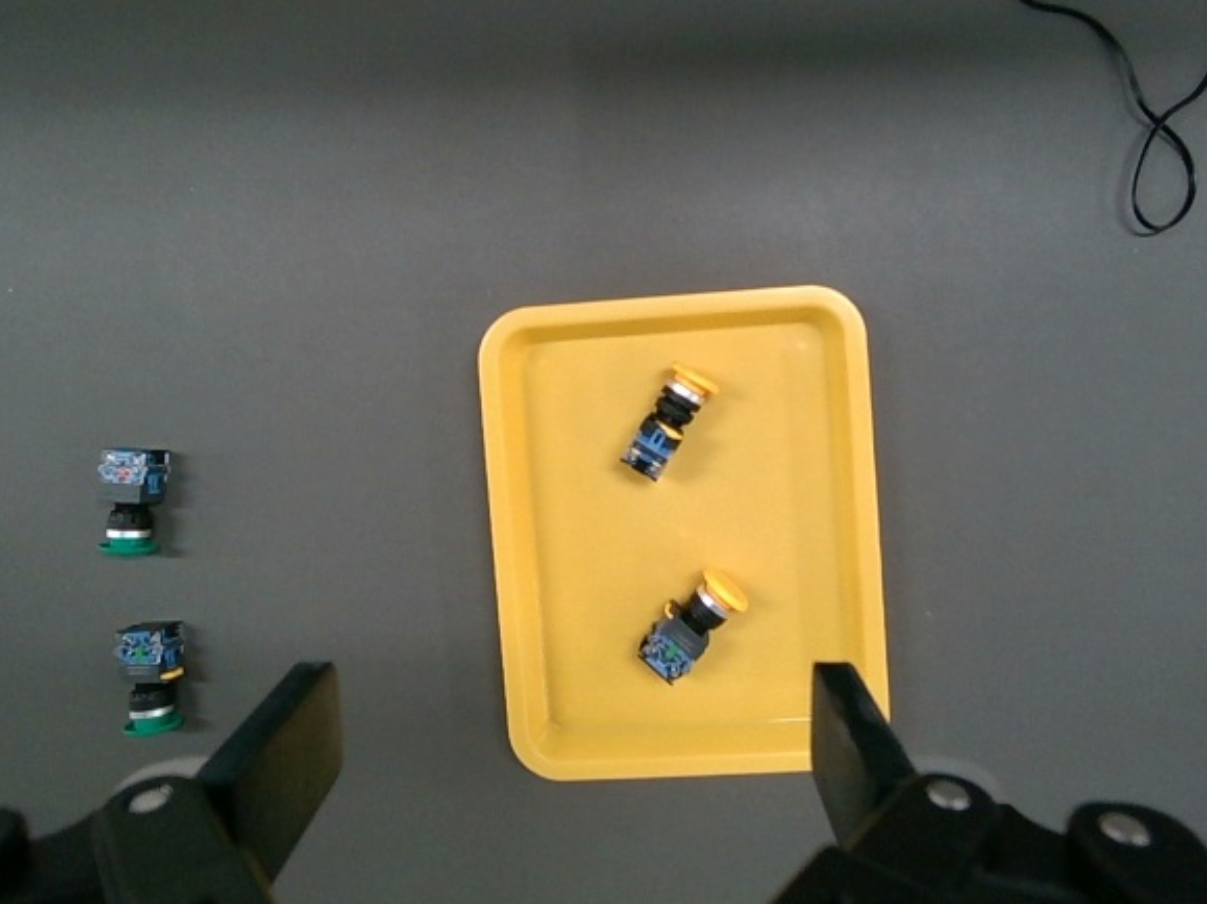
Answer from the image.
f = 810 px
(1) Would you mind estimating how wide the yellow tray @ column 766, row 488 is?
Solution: It's about 26.3 centimetres across.
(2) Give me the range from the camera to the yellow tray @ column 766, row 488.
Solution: Somewhere near 57.9 centimetres.
